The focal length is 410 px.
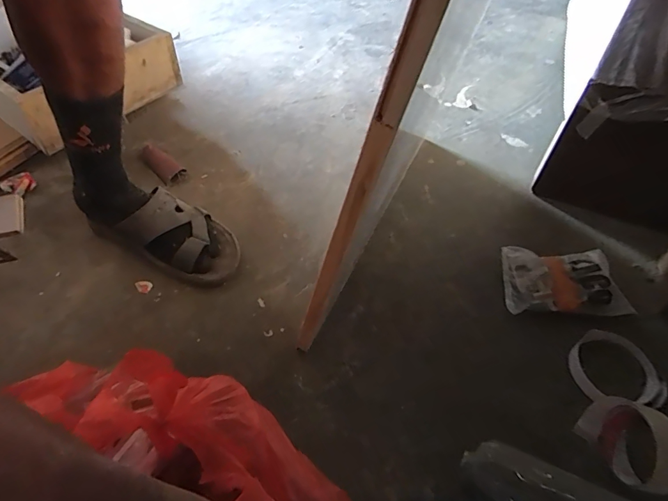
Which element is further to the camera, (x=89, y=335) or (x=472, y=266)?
(x=472, y=266)

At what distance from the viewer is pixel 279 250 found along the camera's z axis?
64.9 cm

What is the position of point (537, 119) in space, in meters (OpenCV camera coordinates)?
(0.448, -0.293, 0.971)

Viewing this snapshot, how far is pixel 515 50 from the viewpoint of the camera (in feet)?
4.02

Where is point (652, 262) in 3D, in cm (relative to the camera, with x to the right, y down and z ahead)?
(49.0, 1.9, 69.5)

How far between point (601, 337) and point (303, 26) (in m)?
1.13

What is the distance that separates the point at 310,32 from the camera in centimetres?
122.3

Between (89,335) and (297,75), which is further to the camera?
(297,75)

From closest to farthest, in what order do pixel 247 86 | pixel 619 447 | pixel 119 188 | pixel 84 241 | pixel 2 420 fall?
pixel 2 420
pixel 619 447
pixel 119 188
pixel 84 241
pixel 247 86

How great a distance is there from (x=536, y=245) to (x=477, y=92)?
1.652 feet

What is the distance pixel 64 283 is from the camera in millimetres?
575

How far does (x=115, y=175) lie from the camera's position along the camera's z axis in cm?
54.6

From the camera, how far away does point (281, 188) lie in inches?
29.43

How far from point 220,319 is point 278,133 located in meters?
0.46

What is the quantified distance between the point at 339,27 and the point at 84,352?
1141 millimetres

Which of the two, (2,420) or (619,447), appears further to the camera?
(619,447)

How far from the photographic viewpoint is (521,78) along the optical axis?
108.4 cm

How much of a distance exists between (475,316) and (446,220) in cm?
18.9

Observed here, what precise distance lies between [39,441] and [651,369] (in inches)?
26.03

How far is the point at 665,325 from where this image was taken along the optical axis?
0.63 m

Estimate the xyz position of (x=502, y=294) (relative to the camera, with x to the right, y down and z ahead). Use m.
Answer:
(0.242, 0.063, 0.628)

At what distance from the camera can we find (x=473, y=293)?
62.7 cm

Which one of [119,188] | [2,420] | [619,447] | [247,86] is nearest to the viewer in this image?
[2,420]
